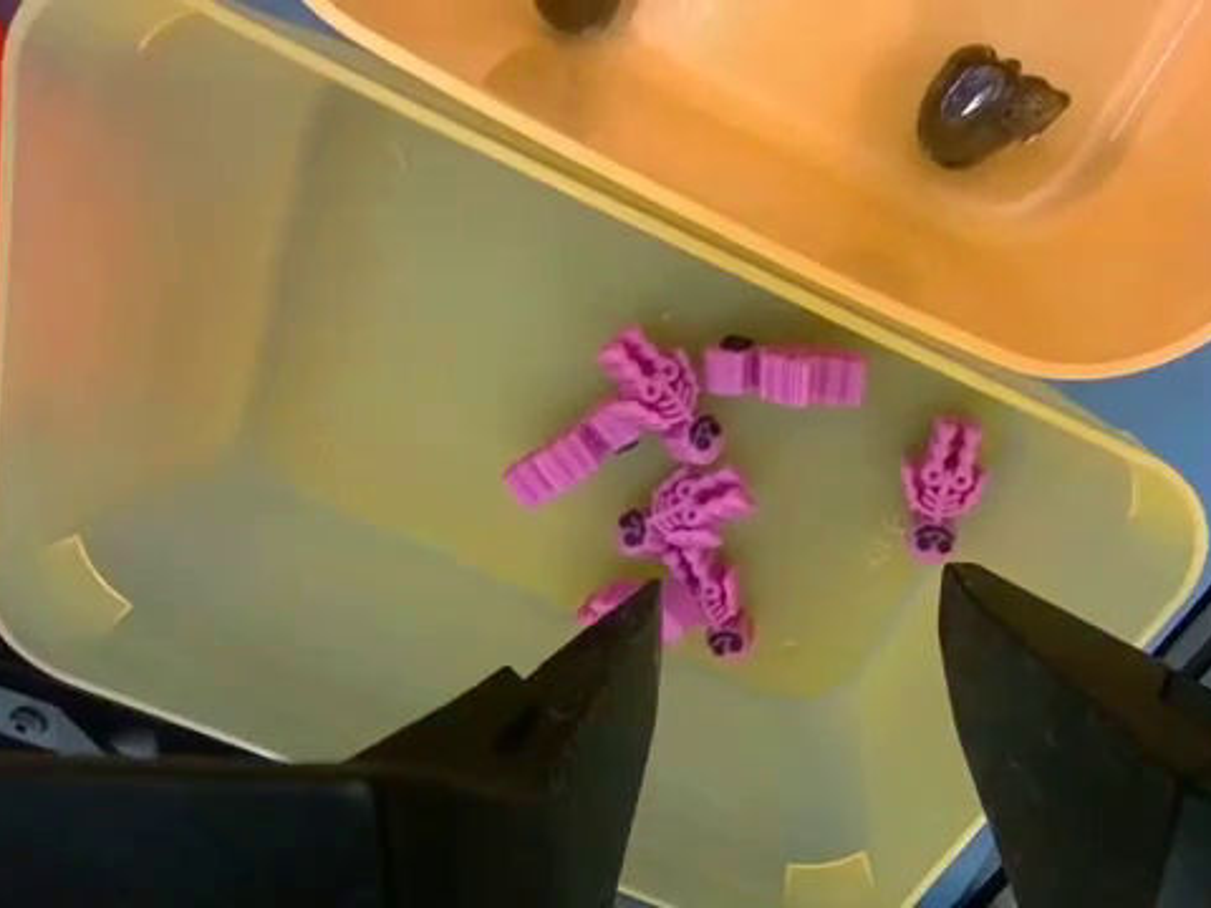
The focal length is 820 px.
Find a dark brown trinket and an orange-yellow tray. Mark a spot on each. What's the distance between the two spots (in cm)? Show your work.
Dark brown trinket: pixel (990, 107), depth ≈ 14.4 cm
Orange-yellow tray: pixel (851, 175), depth ≈ 16.0 cm
Gap across the image ≈ 2.3 cm
Depth gap = 16.0 - 14.4 = 1.6 cm
Straight-line distance = √(gap across the image² + depth gap²) = √(2.3² + 1.6²) = 2.8 cm
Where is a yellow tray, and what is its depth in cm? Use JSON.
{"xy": [198, 455], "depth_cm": 19.0}
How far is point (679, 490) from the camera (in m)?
0.188
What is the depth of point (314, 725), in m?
0.167
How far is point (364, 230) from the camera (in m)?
0.179
